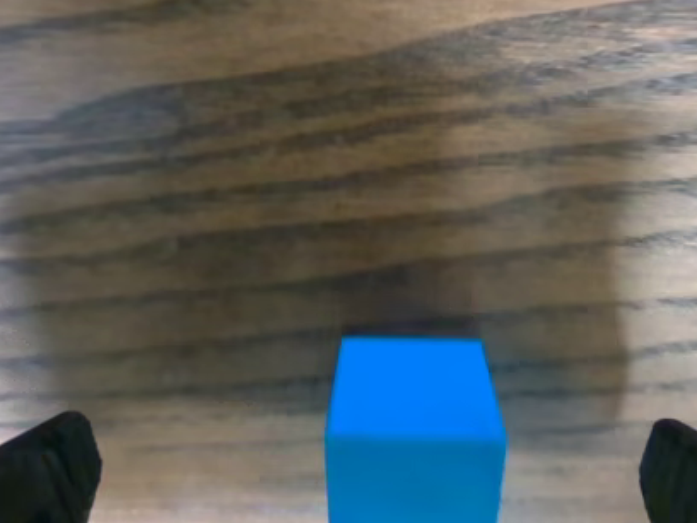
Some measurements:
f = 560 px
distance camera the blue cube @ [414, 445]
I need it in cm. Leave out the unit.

8

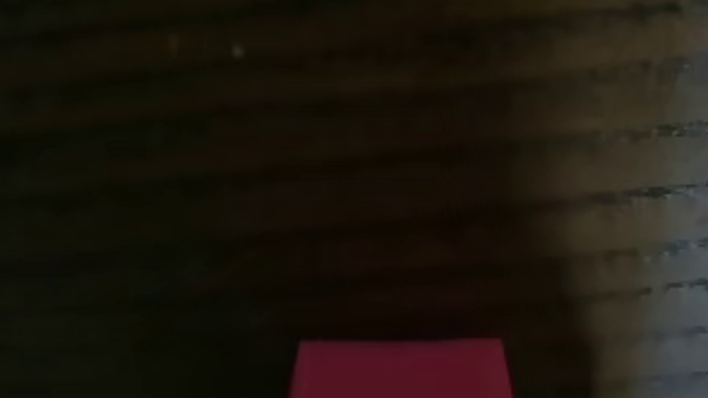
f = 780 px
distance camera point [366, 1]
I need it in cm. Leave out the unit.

8

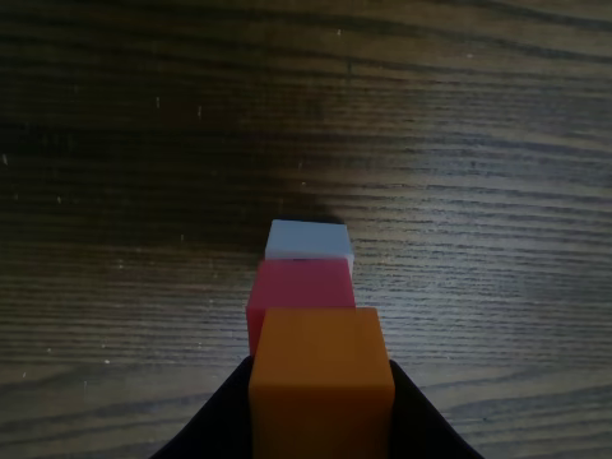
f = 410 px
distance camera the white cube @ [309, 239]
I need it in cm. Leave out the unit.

13

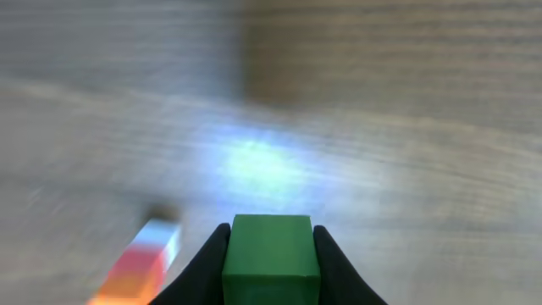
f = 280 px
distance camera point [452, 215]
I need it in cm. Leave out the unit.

20

